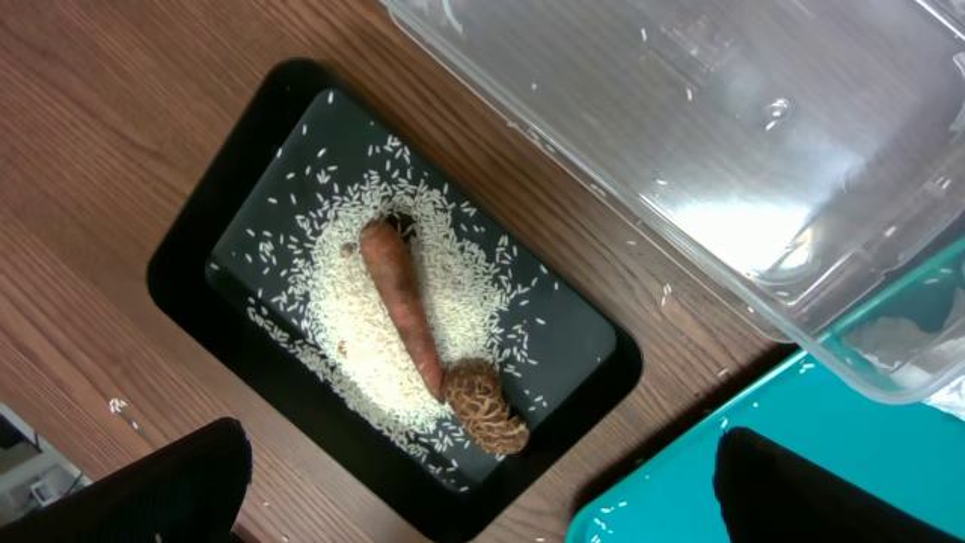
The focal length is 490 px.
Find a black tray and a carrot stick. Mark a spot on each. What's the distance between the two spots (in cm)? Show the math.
Black tray: pixel (450, 495), depth ≈ 34.6 cm
Carrot stick: pixel (380, 240), depth ≈ 29.6 cm
Difference across the image ≈ 18.1 cm
Depth difference = 34.6 − 29.6 = 5.0 cm
Straight-line distance = √(difference across the image² + depth difference²) = √(18.1² + 5.0²) = 18.8 cm
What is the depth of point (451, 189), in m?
0.306
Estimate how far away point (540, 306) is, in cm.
31.2
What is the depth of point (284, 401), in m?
0.334
